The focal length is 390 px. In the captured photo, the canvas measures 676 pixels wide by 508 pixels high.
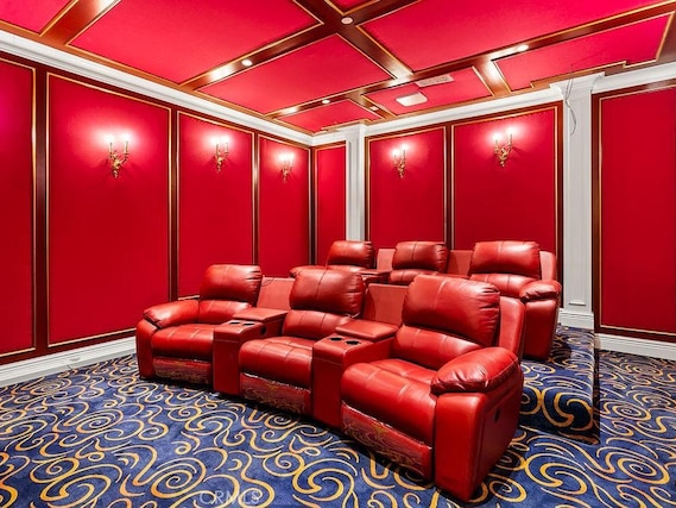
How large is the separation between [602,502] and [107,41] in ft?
14.9

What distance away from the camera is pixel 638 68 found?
4.02 metres

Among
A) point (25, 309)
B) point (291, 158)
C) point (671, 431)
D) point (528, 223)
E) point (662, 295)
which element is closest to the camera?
point (671, 431)

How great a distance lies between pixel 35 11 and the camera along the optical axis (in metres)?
2.78

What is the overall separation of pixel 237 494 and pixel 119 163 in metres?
3.40

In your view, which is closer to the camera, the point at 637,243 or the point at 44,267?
the point at 44,267

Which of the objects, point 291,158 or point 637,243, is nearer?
point 637,243

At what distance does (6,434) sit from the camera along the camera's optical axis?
7.71 feet

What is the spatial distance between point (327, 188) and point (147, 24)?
380cm

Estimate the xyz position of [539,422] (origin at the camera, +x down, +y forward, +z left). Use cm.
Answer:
(107, 253, -128)

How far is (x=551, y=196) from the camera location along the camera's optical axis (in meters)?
4.66

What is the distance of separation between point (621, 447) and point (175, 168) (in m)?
4.62

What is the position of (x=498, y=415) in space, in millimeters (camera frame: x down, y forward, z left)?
(799, 1963, -791)

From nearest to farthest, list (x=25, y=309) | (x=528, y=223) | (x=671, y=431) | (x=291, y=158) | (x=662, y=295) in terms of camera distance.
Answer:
(x=671, y=431) → (x=25, y=309) → (x=662, y=295) → (x=528, y=223) → (x=291, y=158)

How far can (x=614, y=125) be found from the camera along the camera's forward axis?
14.0 ft

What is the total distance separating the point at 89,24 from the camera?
296 centimetres

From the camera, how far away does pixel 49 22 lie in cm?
293

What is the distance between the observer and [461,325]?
92.7 inches

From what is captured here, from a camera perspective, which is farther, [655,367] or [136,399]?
[655,367]

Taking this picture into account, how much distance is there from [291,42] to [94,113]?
207cm

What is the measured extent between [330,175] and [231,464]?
5.00m

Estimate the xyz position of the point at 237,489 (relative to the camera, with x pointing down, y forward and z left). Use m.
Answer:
(1.15, 1.89, 0.49)

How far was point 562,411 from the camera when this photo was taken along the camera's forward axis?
2474 mm
